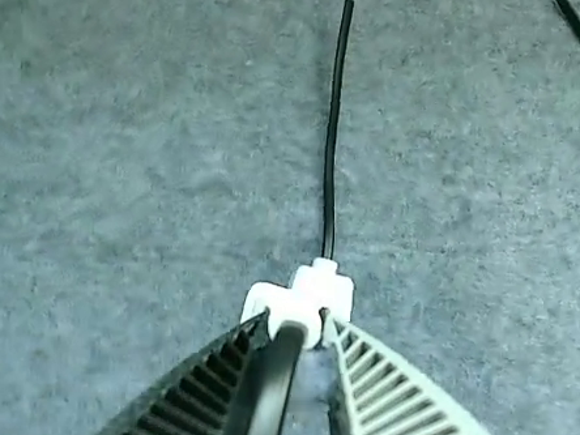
Seen from the camera, pixel (450, 190) lies at a depth of 0.31 m.
Along the camera's viewing axis, pixel (550, 425) is 0.29 m out.
The estimated depth of pixel (47, 412) from the camera is 0.25 m.
The estimated depth of pixel (396, 67) from the camera is 0.32 m.
Along the optical axis, pixel (282, 163) lies beyond pixel (346, 408) by 0.19 m.
The estimated distance from pixel (346, 408) to pixel (550, 425) is 0.24 m.
As the crow flies, pixel (433, 92) to pixel (282, 163) is 0.09 m.
